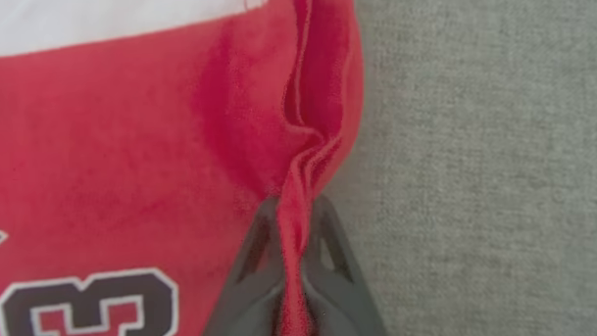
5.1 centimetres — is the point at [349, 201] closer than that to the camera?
no
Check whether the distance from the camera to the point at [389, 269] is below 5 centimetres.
no
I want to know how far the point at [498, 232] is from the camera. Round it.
roughly 11 centimetres
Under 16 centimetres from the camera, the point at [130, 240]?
yes
